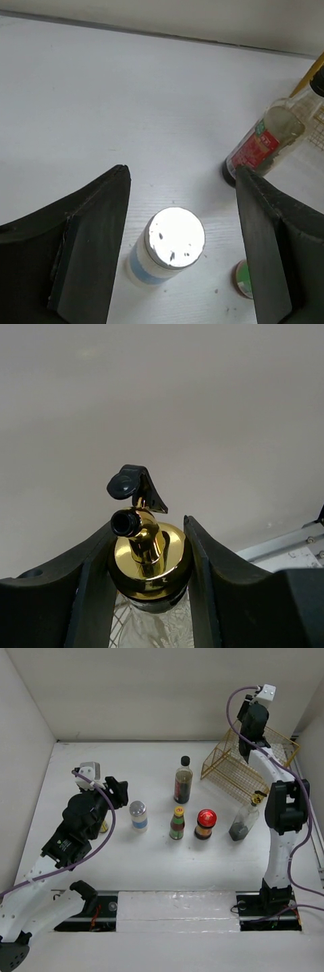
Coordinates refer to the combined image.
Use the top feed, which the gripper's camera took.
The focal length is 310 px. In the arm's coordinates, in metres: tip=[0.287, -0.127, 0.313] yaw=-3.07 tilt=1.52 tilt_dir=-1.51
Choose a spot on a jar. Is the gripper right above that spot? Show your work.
Jar: pixel (168, 241)
Going straight down, the gripper lands at: (117, 286)
Gap right in the image ≈ 0.029 m
Gap up in the image ≈ 0.014 m
Image right, in the arm's axes = (cos(yaw), sin(yaw)) = (cos(-3.07), sin(-3.07)) = (-0.997, -0.072)
Image up, in the arm's axes = (-sin(yaw), cos(yaw)) = (0.072, -0.997)
Move = gap right × image right + gap up × image up = 0.029 × (-0.997, -0.072) + 0.014 × (0.072, -0.997) = (-0.028, -0.016) m
Target = tip + move = (0.287, -0.127) + (-0.028, -0.016) = (0.259, -0.143) m
Distance to move = √((-0.028)² + (-0.016)²) = 0.032 m
Lined up (within 0.02 m)? 0.032 ≥ 0.02, so no
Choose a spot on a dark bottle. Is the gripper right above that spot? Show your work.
Dark bottle: pixel (276, 132)
Going straight down, the gripper lands at: (117, 286)
Gap right in the image ≈ 0.158 m
Gap up in the image ≈ 0.158 m
Image right, in the arm's axes = (cos(yaw), sin(yaw)) = (cos(-3.07), sin(-3.07)) = (-0.997, -0.072)
Image up, in the arm's axes = (-sin(yaw), cos(yaw)) = (0.072, -0.997)
Move = gap right × image right + gap up × image up = 0.158 × (-0.997, -0.072) + 0.158 × (0.072, -0.997) = (-0.146, -0.169) m
Target = tip + move = (0.287, -0.127) + (-0.146, -0.169) = (0.141, -0.296) m
Distance to move = √((-0.146)² + (-0.169)²) = 0.223 m
Lined up (within 0.02 m)? 0.223 ≥ 0.02, so no
